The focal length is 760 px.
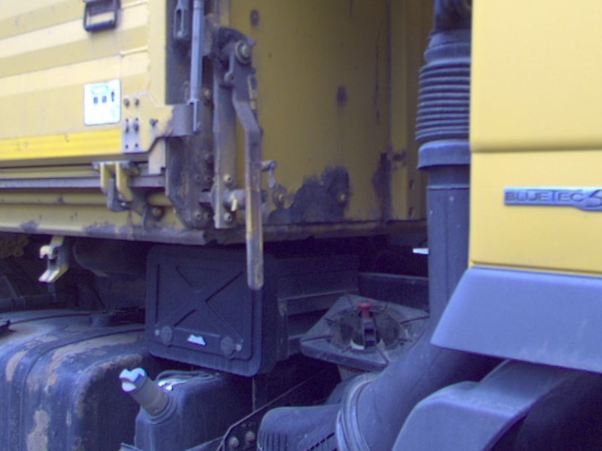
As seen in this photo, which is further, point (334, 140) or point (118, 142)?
point (334, 140)

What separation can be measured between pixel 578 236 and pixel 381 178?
1.00 m

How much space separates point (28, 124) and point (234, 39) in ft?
2.46

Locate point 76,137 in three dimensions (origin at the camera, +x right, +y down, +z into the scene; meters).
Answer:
(-0.60, -0.23, 2.00)

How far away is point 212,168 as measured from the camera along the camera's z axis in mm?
1473

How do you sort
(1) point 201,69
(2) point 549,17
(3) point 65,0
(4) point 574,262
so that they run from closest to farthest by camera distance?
1. (2) point 549,17
2. (1) point 201,69
3. (3) point 65,0
4. (4) point 574,262

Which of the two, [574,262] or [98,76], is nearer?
[98,76]

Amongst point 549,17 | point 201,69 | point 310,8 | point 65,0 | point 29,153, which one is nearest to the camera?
point 549,17

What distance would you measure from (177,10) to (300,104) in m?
0.36

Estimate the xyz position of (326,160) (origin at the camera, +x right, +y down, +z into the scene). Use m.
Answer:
(0.06, -0.16, 1.95)

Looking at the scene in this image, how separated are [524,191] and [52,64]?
1690 millimetres

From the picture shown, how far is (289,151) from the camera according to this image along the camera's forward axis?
5.62ft

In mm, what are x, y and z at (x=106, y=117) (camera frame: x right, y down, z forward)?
(-508, -275, 1972)

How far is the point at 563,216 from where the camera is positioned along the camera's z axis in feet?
9.05

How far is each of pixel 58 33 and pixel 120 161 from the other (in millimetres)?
558

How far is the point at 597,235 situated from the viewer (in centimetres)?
270

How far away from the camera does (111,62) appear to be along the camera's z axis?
196 centimetres

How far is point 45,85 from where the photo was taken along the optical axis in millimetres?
2032

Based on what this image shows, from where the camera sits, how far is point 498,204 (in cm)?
277

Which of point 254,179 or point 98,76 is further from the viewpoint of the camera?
point 98,76

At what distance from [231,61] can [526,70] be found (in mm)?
1596

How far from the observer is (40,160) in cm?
171

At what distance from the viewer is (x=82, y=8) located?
197 centimetres
